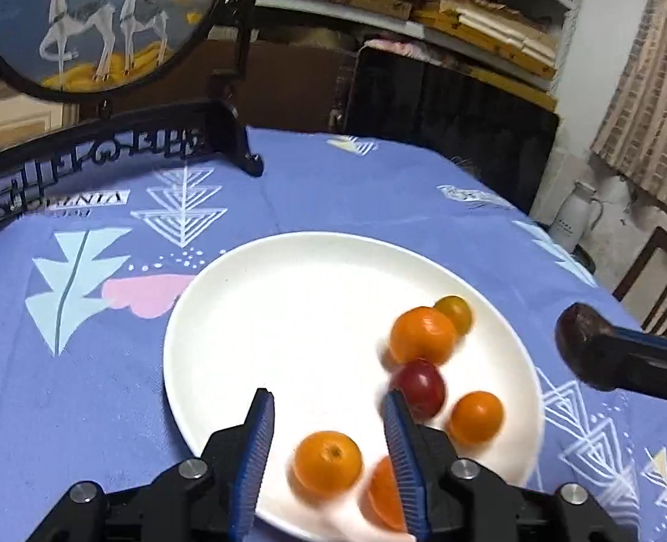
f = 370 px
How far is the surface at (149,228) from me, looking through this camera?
34.1 cm.
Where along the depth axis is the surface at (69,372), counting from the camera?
19.6 cm.
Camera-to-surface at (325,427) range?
21.0 cm.
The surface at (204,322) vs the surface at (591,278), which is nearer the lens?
The surface at (204,322).
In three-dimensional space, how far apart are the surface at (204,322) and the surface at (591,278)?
52.3 cm.
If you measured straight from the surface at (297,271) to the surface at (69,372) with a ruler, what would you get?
19.4 cm.
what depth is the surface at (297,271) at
30.4 cm.
